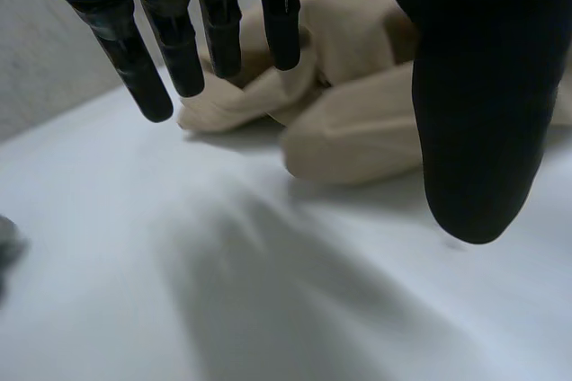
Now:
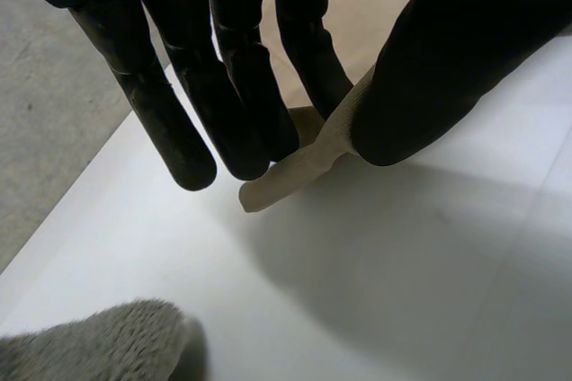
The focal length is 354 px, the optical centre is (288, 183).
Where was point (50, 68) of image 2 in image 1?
[45, 45]
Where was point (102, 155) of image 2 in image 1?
[54, 123]
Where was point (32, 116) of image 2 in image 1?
[13, 72]
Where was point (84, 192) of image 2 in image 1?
[25, 144]
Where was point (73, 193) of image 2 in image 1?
[17, 141]
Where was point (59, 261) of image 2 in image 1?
out of view
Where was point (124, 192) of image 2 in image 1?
[48, 157]
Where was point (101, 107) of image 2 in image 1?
[72, 87]
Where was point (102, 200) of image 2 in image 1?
[32, 156]
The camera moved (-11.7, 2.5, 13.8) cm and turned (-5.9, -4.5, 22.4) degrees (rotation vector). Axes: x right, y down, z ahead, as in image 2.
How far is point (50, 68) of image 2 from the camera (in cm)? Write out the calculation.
Match in image 1: (45, 45)
Lens distortion: small
Corrected for the turn = (45, 45) rotated by (5.9, 4.5, -22.4) degrees = (37, 109)
Disparity in y = 109 - 68 = 41 px
Pixels from centre = 109 - 183 = -74 px
Depth = (focal length * move down - pixels from centre * move ahead) / disparity = (354 * 2.5 - (-74) * 13.8) / 41 = (885 - (-1021.2)) / 41 = 1906.2 / 41 = 46.5 cm
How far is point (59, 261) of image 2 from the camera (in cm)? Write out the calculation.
Match in image 1: out of view, so can't triangulate
Estimated depth ~ 36.5 cm
